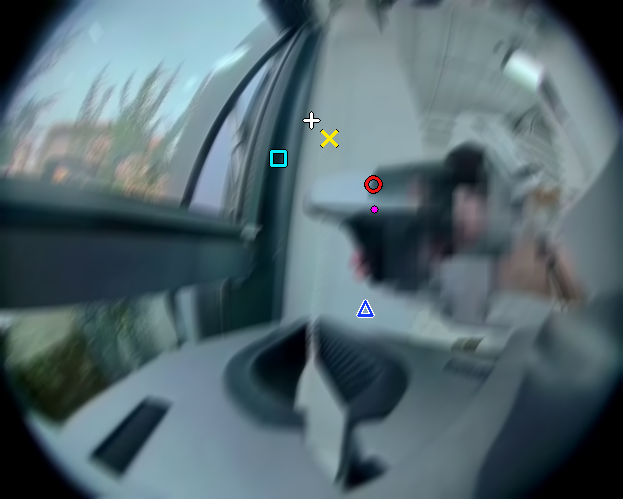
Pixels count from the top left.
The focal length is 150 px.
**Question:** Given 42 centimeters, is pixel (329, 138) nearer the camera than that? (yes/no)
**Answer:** Yes.

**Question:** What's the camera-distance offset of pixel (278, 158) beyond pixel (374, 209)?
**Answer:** From the viewpoint, pixel (278, 158) is farther than pixel (374, 209) by approximately 15.6 centimeters.

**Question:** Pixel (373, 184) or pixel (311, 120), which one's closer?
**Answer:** Of pixel (311, 120) and pixel (373, 184), the camera is closer to pixel (373, 184).

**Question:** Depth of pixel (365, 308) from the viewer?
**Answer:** The distance between the lens and pixel (365, 308) is 22.3 centimeters.

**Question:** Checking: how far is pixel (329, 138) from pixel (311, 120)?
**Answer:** Between pixel (329, 138) and pixel (311, 120), the distance is 7.7 centimeters.

